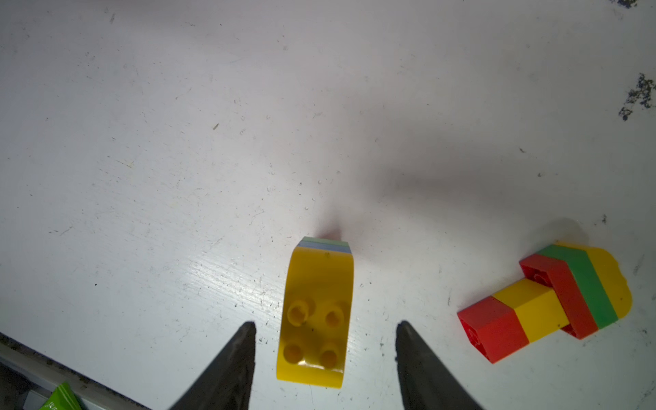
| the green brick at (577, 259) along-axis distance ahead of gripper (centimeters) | 10 |
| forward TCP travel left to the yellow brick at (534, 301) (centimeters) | 9 |
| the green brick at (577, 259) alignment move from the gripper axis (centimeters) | right 22, down 5 |
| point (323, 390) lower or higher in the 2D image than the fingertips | lower |
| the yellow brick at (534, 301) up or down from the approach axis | down |
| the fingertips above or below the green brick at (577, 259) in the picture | below |
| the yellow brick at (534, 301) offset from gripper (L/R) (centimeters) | right 18 |
